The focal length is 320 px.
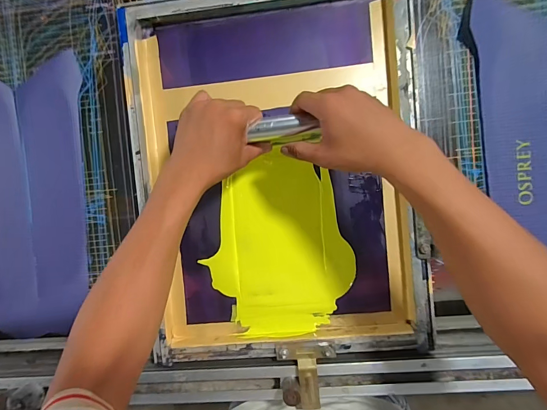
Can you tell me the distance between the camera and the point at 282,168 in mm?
484

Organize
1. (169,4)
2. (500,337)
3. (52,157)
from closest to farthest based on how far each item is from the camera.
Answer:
1. (500,337)
2. (169,4)
3. (52,157)

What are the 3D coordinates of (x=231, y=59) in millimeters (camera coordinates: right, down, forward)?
(-66, -224, 488)

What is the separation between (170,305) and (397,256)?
0.353 meters

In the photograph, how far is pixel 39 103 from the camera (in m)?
0.489

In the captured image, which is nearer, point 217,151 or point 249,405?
point 217,151

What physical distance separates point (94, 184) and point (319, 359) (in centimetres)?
43.8

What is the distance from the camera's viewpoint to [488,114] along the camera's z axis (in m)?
0.465

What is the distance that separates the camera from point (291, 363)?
1.575 feet

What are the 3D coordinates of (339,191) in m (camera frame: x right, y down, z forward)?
(0.097, -0.021, 0.484)

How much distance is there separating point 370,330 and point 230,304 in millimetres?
214

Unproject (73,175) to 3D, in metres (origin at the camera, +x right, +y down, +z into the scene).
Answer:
(-0.320, -0.047, 0.497)

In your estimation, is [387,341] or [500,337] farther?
[387,341]

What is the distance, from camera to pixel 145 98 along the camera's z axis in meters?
0.471

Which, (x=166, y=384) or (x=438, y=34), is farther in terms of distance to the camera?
(x=166, y=384)

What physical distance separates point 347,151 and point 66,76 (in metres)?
0.453

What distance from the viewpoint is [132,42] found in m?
0.451

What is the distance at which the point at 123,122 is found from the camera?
486 millimetres

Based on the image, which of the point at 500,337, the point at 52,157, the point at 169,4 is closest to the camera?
the point at 500,337

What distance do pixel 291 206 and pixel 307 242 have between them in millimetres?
60

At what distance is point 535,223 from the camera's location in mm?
482

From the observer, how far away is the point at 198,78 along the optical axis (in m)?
0.482

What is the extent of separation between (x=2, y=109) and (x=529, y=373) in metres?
0.736
